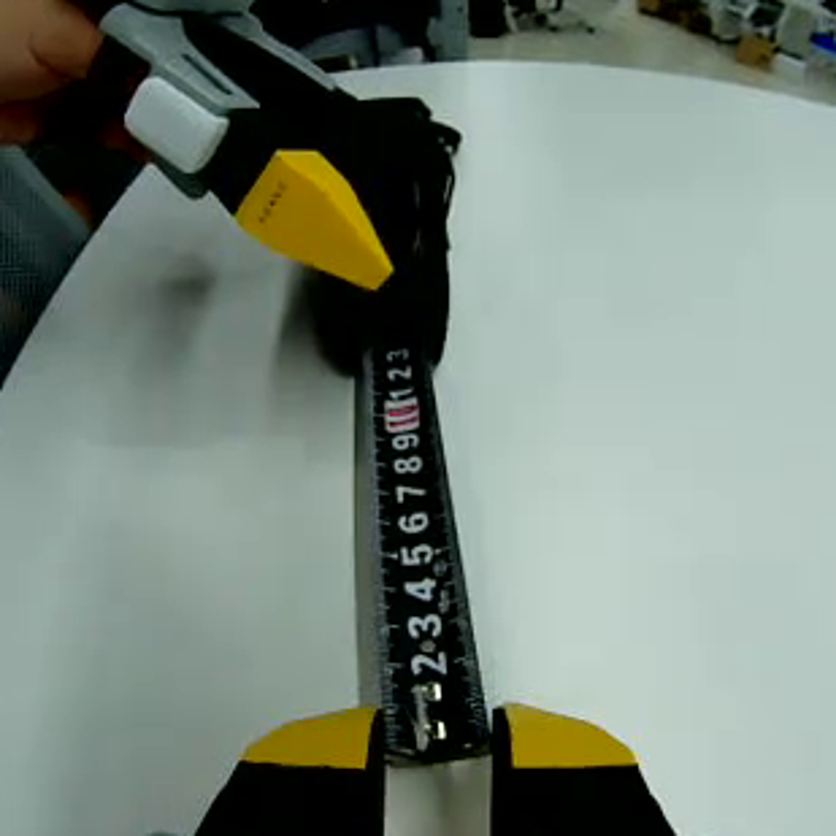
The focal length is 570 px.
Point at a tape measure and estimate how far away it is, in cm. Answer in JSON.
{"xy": [407, 526], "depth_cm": 14.2}
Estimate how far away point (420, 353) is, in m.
0.19
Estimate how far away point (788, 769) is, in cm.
11.5
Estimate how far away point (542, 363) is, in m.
0.21
